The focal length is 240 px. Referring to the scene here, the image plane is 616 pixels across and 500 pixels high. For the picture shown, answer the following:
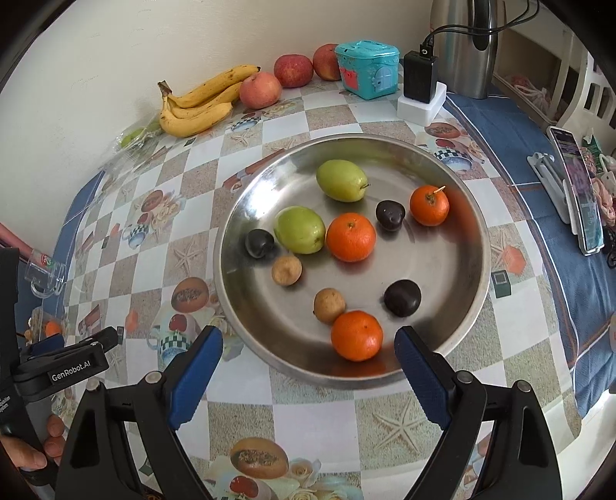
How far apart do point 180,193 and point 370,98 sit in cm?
32.0

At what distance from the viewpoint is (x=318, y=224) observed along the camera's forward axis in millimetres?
188

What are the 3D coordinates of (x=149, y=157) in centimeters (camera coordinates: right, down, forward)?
(-34.1, -23.2, 38.9)

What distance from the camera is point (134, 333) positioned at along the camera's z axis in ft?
0.738

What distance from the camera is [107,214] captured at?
0.347 metres

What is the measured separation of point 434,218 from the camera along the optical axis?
0.177 metres

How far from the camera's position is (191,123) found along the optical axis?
0.335m

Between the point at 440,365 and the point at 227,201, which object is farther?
the point at 227,201

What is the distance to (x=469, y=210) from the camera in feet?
0.536

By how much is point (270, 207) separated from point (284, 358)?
0.151 metres

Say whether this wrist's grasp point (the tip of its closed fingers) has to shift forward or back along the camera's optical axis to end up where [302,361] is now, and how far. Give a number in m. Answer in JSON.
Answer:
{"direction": "forward", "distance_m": 0.027}

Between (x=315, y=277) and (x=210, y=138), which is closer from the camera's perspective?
(x=315, y=277)

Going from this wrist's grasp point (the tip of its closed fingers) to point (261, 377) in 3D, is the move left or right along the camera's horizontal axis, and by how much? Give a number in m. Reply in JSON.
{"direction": "left", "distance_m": 0.039}

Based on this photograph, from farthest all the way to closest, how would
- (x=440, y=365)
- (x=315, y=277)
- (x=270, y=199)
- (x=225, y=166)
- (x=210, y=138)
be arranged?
1. (x=210, y=138)
2. (x=225, y=166)
3. (x=270, y=199)
4. (x=315, y=277)
5. (x=440, y=365)

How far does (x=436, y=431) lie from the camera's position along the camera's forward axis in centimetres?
12.8

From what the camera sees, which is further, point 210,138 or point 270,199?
point 210,138

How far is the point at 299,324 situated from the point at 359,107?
0.311 m

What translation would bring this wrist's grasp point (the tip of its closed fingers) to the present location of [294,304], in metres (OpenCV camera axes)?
(-0.011, -0.002, 0.069)

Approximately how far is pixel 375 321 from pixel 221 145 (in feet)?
1.073

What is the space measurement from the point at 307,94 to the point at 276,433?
0.466 metres

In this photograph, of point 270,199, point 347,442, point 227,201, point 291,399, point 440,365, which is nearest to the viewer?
point 440,365

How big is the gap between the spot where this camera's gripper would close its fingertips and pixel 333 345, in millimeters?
42

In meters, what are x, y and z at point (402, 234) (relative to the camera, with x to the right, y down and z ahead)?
(0.087, -0.027, 0.201)

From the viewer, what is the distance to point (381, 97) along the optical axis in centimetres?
29.1

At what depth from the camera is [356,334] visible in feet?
0.492

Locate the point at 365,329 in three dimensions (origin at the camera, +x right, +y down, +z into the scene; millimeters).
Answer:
(40, 44, 151)

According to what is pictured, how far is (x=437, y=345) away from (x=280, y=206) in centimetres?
19.2
